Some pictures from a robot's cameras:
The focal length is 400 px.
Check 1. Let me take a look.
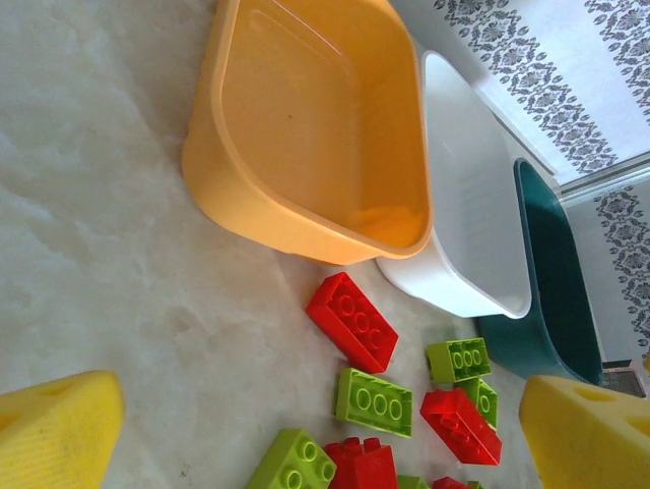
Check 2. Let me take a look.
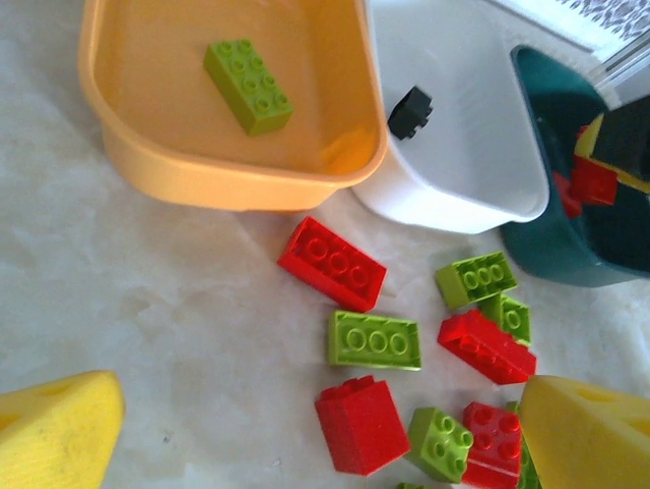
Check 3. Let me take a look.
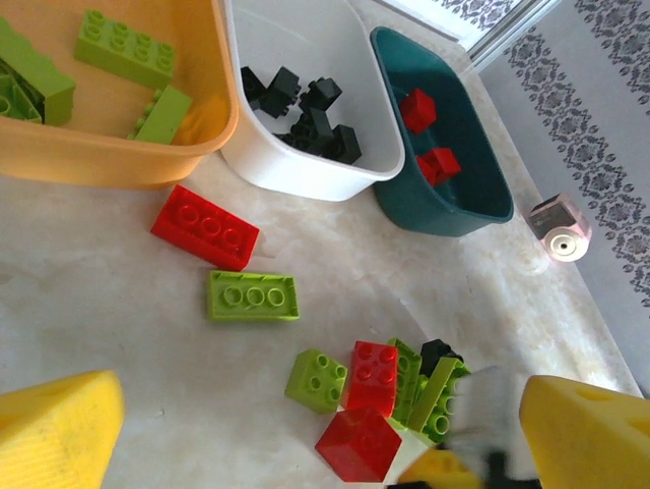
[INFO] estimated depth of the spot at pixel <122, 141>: 20.3 centimetres
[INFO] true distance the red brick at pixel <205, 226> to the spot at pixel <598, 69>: 75.5 centimetres
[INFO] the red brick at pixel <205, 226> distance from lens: 26.5 centimetres
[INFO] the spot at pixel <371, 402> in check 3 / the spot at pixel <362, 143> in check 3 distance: 24.1 centimetres
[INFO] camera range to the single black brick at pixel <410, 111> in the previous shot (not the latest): 32.4 centimetres
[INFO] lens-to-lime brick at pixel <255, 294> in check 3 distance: 27.6 centimetres
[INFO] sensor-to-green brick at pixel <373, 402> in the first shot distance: 25.8 centimetres
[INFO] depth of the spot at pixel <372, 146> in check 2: 23.6 centimetres
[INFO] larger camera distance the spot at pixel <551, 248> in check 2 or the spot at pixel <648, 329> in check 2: The spot at pixel <648, 329> in check 2
